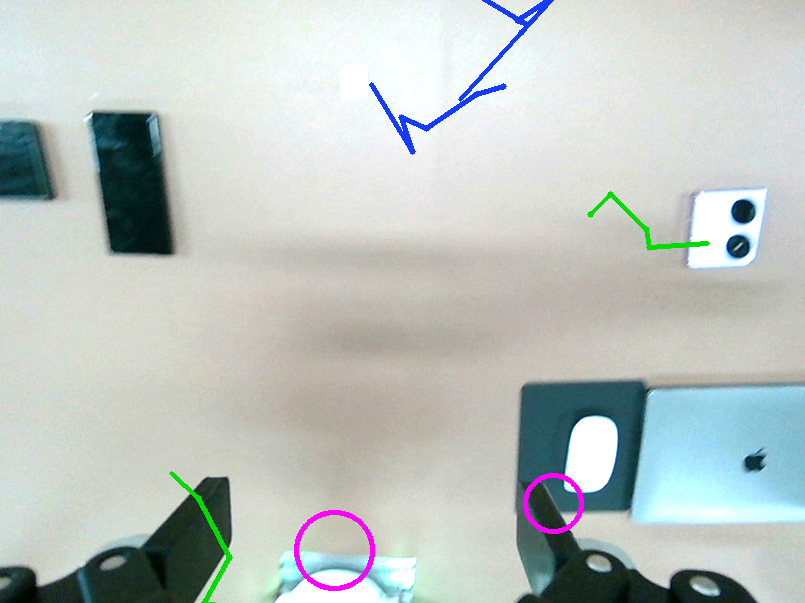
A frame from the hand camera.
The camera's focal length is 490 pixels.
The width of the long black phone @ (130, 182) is 75 mm.
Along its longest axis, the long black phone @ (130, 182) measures 155 mm.
